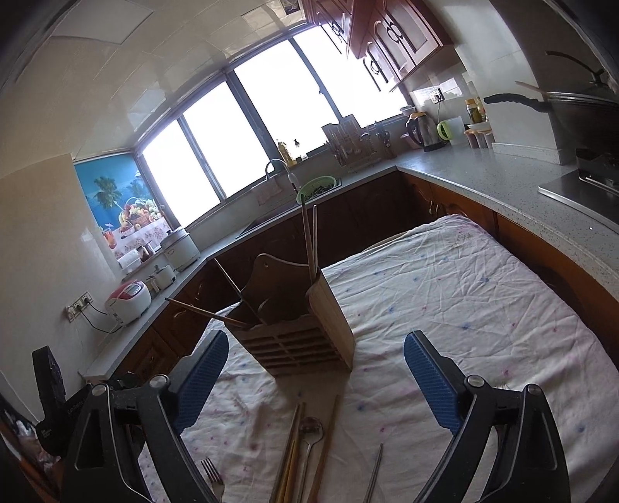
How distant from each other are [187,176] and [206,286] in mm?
1339

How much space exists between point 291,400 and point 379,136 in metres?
1.69

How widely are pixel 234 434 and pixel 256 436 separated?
1.77 inches

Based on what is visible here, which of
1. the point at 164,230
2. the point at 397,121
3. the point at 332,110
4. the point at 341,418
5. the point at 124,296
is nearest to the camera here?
the point at 341,418

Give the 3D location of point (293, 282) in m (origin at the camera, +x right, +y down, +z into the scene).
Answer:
(-0.030, 0.024, 0.330)

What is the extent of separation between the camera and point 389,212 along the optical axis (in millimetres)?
1353

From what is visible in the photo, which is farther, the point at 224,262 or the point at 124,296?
the point at 224,262

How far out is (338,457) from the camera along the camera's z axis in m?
0.20

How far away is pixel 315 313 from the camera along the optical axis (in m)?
0.27

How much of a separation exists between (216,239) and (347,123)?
62.38 inches

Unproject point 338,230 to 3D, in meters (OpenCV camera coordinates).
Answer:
(0.148, -0.215, 1.445)

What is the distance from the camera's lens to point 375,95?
1607mm

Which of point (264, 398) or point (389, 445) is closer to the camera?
point (389, 445)

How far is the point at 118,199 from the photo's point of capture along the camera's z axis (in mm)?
1616

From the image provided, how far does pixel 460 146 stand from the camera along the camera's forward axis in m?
0.97

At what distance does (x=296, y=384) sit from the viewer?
1.100ft

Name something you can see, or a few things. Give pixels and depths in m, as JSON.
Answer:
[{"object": "metal spoon", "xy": [310, 430], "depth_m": 0.238}]

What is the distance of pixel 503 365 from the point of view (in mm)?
191
